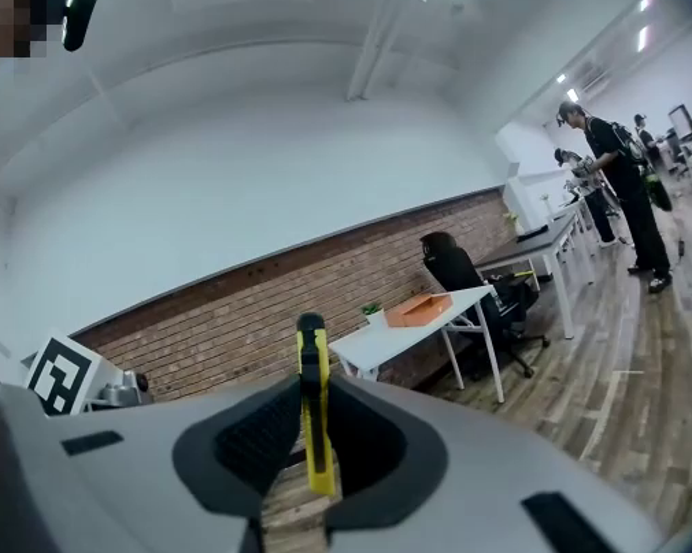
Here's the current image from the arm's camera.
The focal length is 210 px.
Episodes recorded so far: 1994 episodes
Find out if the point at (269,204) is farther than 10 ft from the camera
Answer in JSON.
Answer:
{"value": false}
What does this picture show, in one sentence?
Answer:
A gripper holds a yellow and black tool in a bright office-like room with white desks, a black chair, a wall of bricks below white paint, and people standing in the background.
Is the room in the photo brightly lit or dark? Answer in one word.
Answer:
Bright
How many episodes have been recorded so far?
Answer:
So far, 1994 episodes have been recorded.
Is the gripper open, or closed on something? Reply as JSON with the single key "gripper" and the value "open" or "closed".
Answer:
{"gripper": "closed"}
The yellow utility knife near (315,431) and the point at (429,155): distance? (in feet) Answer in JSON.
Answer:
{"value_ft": 8.1}
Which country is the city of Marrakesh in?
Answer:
Morocco
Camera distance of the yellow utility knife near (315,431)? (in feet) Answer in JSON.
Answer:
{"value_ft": 0.3}
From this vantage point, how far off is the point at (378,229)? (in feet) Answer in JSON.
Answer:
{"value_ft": 5.7}
